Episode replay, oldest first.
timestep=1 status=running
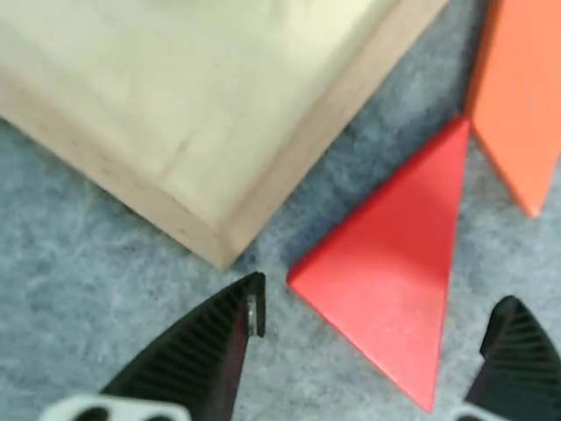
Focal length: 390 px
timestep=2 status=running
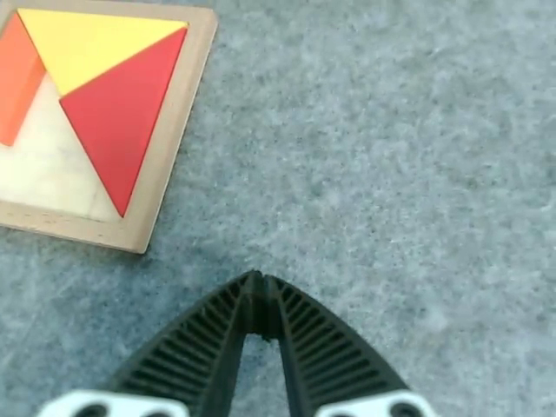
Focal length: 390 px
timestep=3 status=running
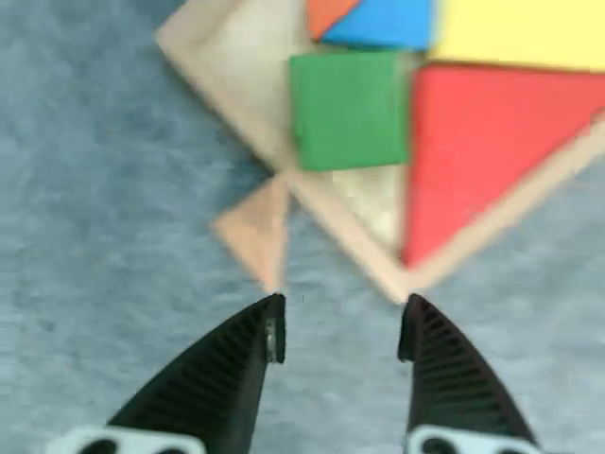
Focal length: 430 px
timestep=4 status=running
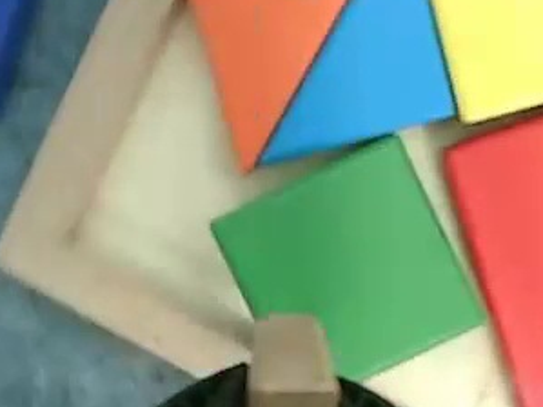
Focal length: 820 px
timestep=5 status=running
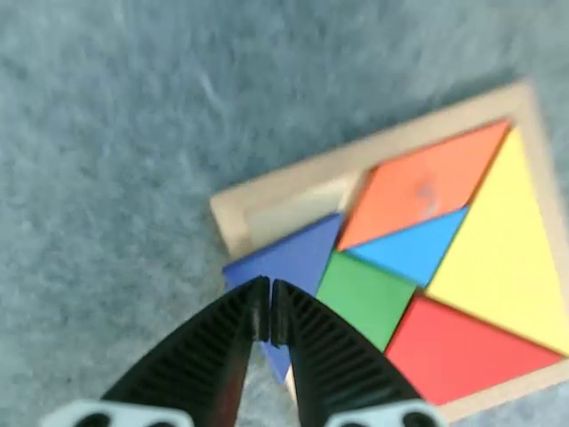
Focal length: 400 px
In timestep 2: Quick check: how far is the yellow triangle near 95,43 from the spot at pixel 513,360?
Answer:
Straight line: 8.8 in.
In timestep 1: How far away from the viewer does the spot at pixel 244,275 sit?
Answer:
Maybe 5.0 in.
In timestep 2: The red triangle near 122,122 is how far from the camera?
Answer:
6.9 in or so.
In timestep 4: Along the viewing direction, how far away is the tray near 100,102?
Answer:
5.7 in from the camera.
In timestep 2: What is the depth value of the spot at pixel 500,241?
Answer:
5.9 in from the camera.
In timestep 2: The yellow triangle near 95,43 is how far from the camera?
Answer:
It's 7.5 in away.
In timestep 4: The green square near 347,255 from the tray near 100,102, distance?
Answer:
It comes to 2.0 in.
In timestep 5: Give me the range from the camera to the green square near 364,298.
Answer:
About 5.9 in from the camera.
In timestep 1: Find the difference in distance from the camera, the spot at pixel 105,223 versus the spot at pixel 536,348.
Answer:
Roughly 1.3 in.
